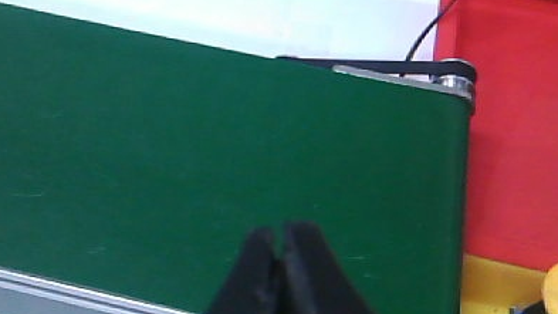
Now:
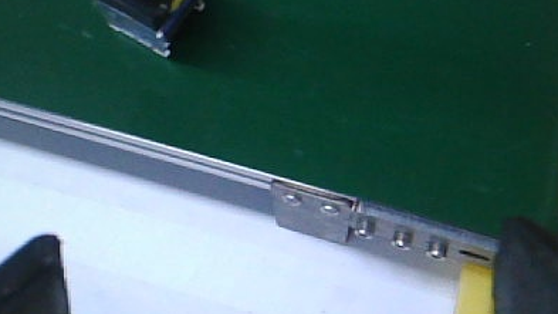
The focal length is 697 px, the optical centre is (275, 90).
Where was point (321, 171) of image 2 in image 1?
hidden
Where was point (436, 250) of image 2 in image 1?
out of view
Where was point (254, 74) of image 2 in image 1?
[181, 223]
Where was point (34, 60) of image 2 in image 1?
out of view
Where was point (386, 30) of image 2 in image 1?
[297, 182]
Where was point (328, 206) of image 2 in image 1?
out of view
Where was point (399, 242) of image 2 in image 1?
out of view
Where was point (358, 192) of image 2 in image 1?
out of view
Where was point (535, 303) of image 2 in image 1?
on the gripper
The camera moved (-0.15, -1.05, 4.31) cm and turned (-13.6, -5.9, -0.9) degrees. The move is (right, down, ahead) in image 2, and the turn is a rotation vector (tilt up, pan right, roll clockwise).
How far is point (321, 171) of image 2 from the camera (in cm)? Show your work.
Same point in image 1: hidden, so can't triangulate
Estimated depth: about 27.4 cm
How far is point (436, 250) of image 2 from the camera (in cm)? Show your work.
Same point in image 1: out of view, so can't triangulate
Estimated depth: about 26.9 cm
